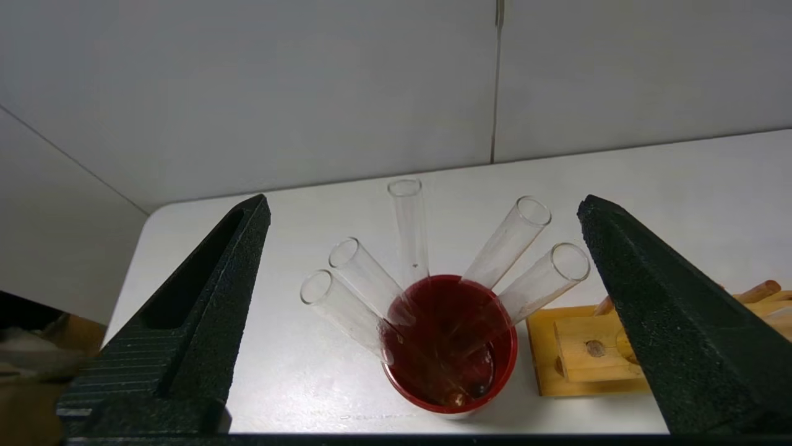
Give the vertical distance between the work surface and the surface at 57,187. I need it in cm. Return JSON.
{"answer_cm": 5.2}
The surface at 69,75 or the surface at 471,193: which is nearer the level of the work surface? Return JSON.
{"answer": "surface at 471,193"}
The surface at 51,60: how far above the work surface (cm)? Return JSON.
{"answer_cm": 19.2}
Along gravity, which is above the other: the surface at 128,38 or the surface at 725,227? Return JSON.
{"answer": "surface at 128,38"}
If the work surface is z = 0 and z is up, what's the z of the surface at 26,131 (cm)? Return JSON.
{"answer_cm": 13.2}
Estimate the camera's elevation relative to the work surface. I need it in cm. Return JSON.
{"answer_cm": 33.5}
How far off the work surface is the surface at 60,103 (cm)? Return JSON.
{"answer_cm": 15.4}
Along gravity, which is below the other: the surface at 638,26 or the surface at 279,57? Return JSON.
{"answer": "surface at 638,26"}
